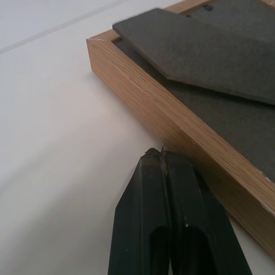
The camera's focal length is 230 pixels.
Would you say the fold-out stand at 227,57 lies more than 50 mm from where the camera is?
yes
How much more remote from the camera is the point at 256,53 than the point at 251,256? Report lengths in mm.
27 mm
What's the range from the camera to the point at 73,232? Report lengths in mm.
87 mm
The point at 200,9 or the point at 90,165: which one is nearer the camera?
the point at 90,165
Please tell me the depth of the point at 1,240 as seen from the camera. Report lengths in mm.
85 mm
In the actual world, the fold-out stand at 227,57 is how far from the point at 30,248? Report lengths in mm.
116 mm
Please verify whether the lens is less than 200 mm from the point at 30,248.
yes
